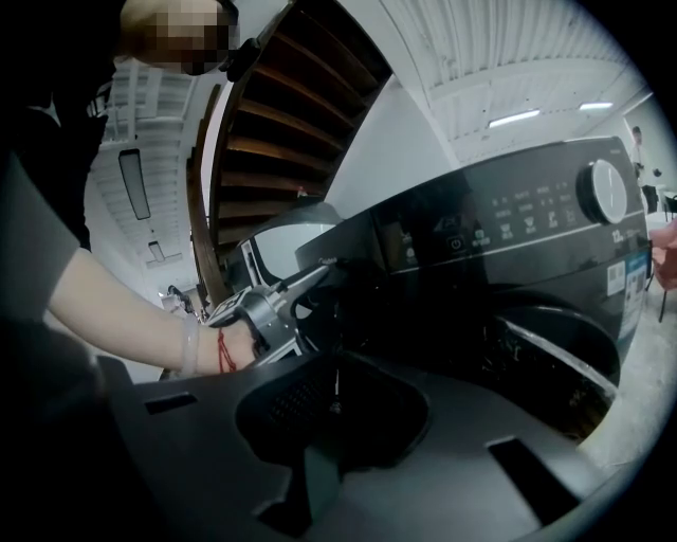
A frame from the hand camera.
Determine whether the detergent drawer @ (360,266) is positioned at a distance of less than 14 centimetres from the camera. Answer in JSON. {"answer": false}
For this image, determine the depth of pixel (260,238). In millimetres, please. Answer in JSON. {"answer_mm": 619}
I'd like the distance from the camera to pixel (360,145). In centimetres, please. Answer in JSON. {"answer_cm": 153.7}
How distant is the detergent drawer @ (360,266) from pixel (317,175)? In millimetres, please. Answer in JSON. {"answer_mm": 1832}
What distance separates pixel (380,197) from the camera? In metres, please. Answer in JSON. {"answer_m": 1.640}
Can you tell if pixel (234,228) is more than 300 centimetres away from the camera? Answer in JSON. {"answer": false}
